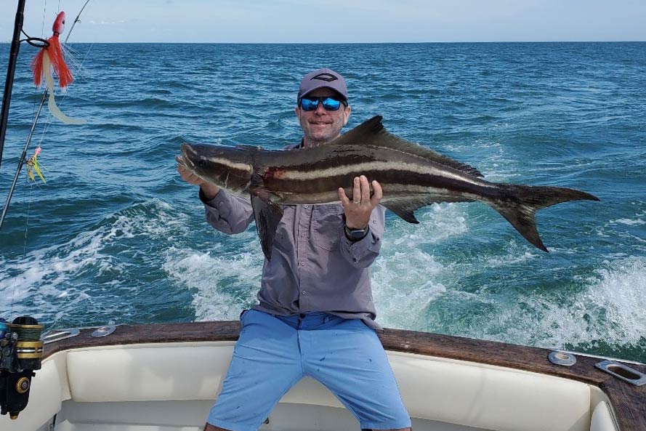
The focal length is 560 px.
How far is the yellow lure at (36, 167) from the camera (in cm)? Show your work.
Endpoints: (38, 146), (43, 183)
Physical size ≈ 24.6 cm
Size in the image = √((43 − 38)² + (183 − 146)²) = 37 px
Distance from the camera = focal length × physical size ÷ size in the image = 560 × 24.6 ÷ 37 = 372.3 cm
